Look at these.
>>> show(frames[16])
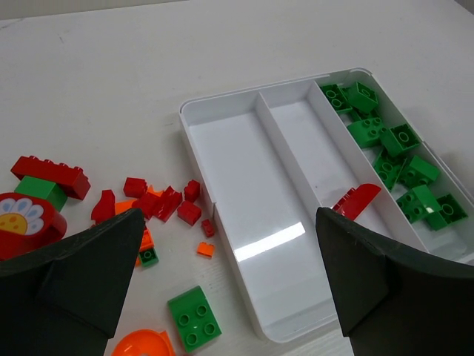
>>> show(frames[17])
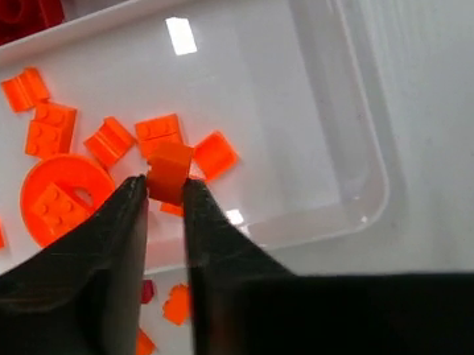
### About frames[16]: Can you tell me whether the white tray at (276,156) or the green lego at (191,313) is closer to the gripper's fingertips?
green lego

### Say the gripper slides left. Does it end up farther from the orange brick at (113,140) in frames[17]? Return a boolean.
false

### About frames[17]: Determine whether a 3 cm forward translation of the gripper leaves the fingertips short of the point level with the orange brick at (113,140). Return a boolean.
true

